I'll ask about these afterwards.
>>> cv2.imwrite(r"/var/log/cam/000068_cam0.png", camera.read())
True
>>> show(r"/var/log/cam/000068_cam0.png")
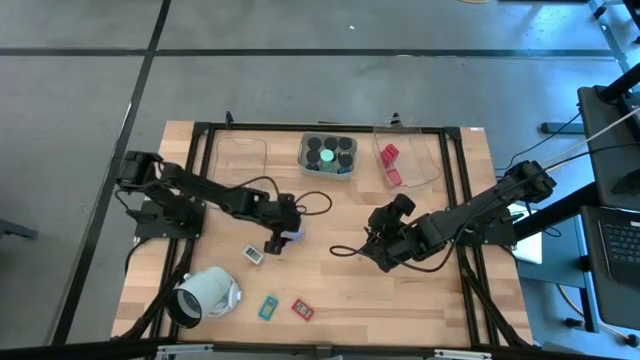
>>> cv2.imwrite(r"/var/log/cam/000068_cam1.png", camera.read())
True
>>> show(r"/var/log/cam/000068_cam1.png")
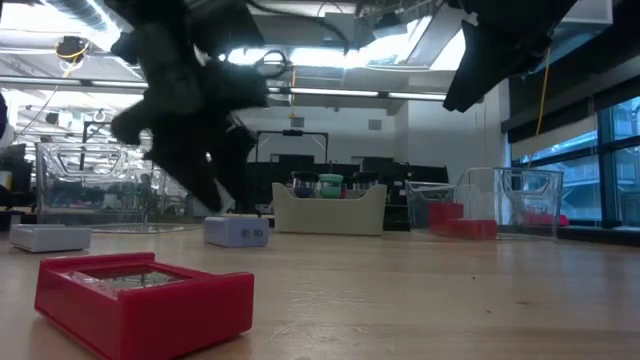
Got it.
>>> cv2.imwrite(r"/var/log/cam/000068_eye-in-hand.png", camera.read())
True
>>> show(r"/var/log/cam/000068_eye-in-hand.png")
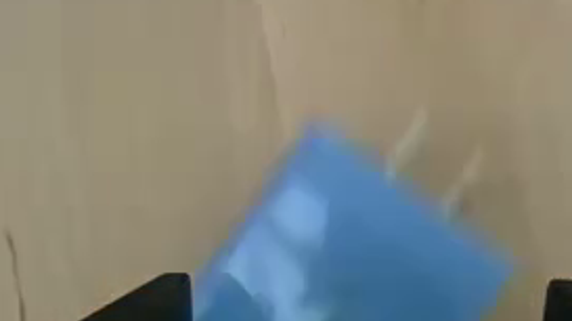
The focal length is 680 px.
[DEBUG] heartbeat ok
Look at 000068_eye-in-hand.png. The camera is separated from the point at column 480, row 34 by 0.157 metres.
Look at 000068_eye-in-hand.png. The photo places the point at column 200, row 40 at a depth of 0.165 metres.
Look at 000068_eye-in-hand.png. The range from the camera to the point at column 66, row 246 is 0.159 metres.
